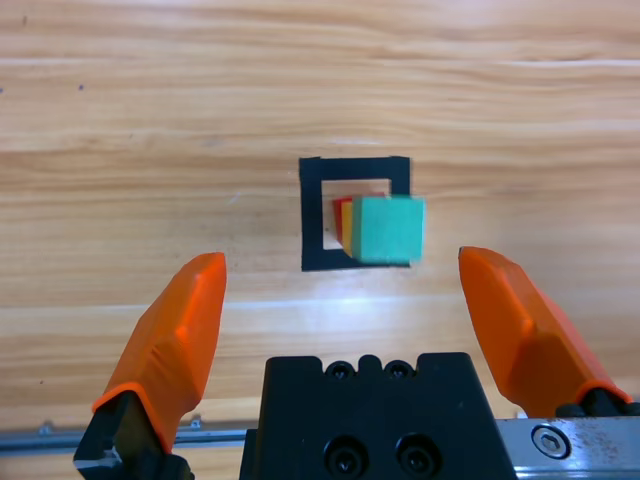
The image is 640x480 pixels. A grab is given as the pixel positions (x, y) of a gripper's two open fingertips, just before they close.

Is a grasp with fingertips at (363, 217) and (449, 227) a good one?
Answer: No

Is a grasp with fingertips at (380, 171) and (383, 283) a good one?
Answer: Yes

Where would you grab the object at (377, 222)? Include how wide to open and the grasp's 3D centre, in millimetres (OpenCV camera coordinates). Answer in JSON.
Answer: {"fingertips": [[337, 227], [425, 227]], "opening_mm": 62, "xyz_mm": [44, -11, 275]}

